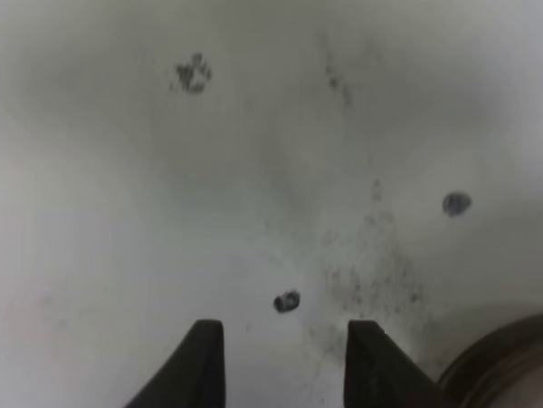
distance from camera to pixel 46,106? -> 7.0 in
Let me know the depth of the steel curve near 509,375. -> 6.7 in
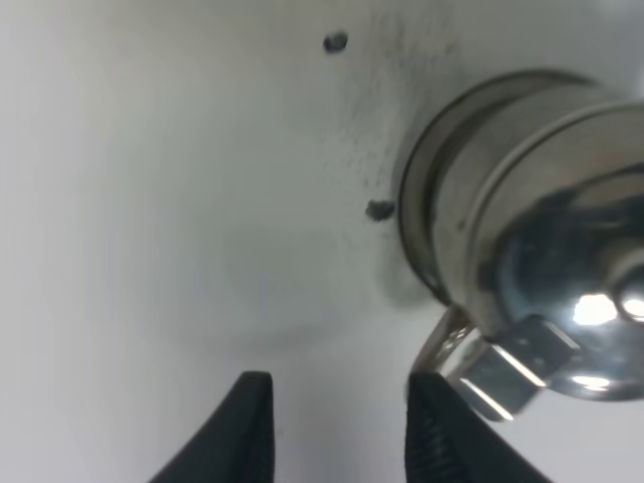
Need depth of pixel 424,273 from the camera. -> 9.3 in
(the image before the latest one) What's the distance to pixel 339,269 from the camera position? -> 7.1 in
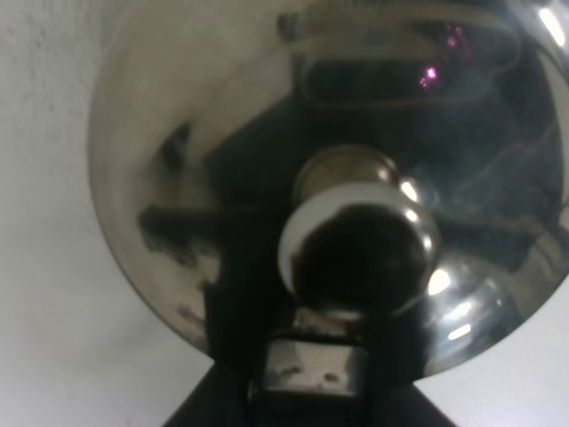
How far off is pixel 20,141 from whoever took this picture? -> 6.7 in
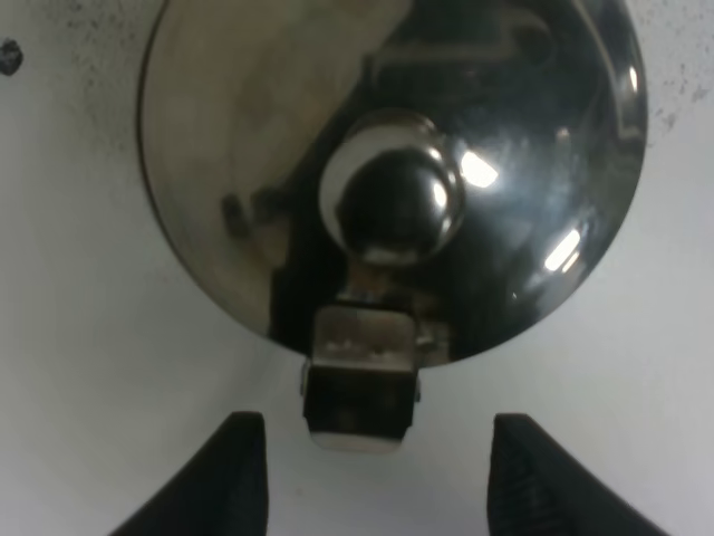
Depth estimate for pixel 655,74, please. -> 6.9 in
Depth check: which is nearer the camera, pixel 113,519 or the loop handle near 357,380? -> The loop handle near 357,380
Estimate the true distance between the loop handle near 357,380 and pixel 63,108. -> 4.9 in
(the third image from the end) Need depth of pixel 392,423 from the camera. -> 10.0 in
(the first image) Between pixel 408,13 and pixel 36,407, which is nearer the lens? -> Pixel 408,13
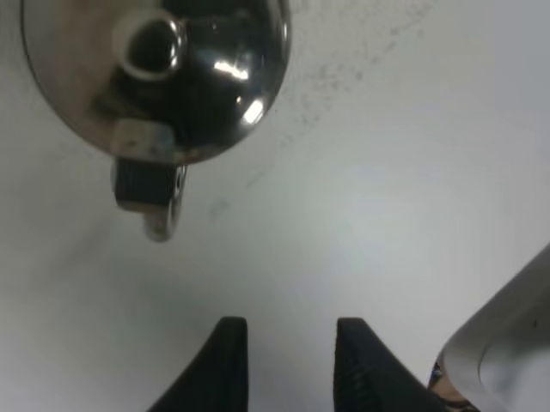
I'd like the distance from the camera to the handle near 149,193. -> 6.5 in
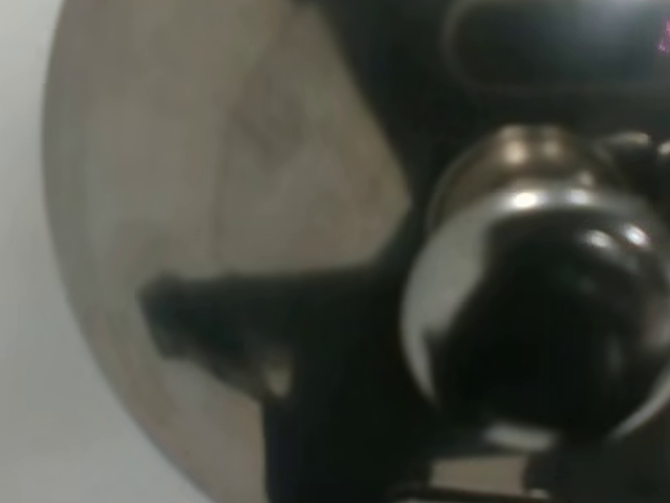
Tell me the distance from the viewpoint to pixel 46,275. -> 11.6 in
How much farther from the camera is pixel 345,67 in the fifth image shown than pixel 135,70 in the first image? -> 2.3 in
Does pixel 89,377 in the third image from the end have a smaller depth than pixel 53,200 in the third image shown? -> Nope
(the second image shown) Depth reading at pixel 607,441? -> 9.7 in
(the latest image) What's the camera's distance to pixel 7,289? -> 11.8 in
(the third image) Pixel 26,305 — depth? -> 7.6 in
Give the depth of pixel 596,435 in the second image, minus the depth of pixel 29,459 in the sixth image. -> -2.5 in
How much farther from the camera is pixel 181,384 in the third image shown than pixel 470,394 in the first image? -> 1.2 in
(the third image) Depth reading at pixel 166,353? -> 7.8 in
